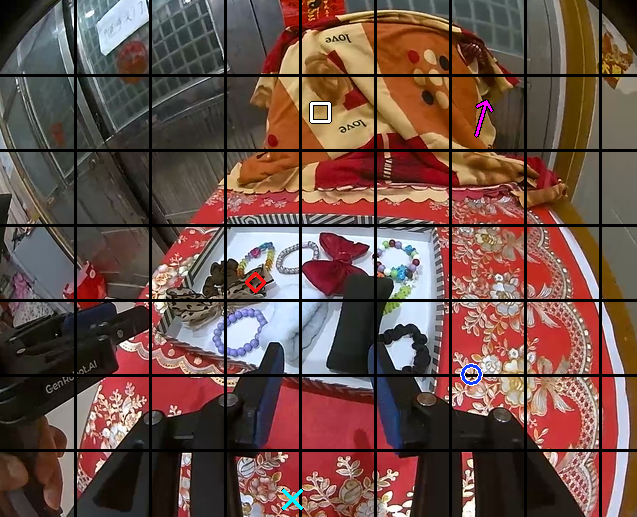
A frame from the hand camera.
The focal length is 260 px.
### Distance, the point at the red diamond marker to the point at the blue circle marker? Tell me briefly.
Close to 27.4 cm.

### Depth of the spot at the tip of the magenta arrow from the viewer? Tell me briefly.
Looks like 48.3 cm.

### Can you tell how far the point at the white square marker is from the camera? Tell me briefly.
Its depth is about 50.6 cm.

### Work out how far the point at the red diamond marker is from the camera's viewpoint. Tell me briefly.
About 32.1 cm from the camera.

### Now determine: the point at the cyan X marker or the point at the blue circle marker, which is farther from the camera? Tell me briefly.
The point at the blue circle marker is the more distant one.

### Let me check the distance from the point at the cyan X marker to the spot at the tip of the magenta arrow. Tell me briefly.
Straight line: 85.8 cm.

